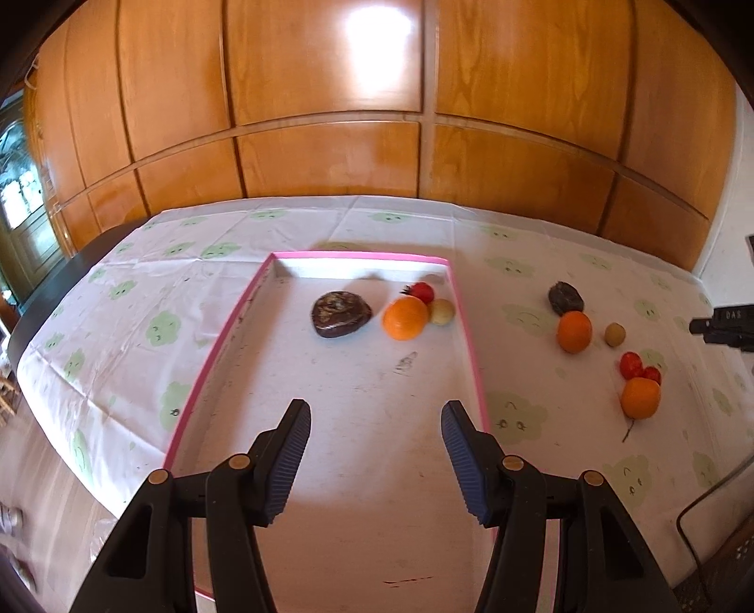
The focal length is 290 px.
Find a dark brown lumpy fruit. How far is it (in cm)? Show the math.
Pixel: (340, 314)
Opposite edges: (312, 321), (368, 304)
Span in the image = sqrt((368 - 312)**2 + (321 - 304)**2) = 59 px
Physical span ~ 4.8 cm
Depth = focal length * physical span / span in the image = 290 * 4.8 / 59 = 23.6 cm
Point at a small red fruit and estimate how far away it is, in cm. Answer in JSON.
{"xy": [423, 291], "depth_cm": 25.3}
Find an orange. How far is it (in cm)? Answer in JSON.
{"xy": [404, 318], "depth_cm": 22.2}
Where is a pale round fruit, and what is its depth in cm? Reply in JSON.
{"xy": [442, 311], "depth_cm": 23.8}
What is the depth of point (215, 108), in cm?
39.6
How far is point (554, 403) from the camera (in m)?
0.197
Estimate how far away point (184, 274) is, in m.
0.327
